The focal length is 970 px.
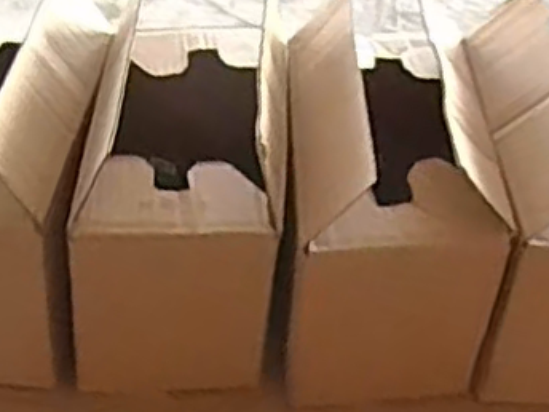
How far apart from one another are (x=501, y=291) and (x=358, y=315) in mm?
92

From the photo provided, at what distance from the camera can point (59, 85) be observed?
0.641 meters

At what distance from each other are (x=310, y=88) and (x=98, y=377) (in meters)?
0.251

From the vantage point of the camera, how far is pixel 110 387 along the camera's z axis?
2.254 ft

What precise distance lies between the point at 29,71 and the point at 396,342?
306mm

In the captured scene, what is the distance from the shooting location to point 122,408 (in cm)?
73.7

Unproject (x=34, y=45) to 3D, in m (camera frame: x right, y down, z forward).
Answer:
(-0.160, -0.107, 0.634)

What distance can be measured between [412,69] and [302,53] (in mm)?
88

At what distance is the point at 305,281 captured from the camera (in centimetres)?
62.1

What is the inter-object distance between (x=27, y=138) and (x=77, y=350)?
0.523 ft

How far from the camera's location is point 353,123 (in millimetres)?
601

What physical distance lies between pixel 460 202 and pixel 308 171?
0.095 meters

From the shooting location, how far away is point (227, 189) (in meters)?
0.620

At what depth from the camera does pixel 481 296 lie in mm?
646

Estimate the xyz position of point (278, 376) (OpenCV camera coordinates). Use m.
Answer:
(0.002, 0.121, 0.701)

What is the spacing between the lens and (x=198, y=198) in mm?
610

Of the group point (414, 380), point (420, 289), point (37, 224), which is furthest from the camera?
point (414, 380)

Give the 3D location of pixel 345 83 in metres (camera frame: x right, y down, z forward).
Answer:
(0.046, -0.079, 0.636)

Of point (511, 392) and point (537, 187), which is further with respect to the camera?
point (511, 392)

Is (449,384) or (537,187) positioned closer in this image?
(537,187)

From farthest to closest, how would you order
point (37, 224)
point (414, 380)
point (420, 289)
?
point (414, 380) → point (420, 289) → point (37, 224)

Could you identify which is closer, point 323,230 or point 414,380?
point 323,230

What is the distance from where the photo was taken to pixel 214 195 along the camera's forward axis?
614 millimetres
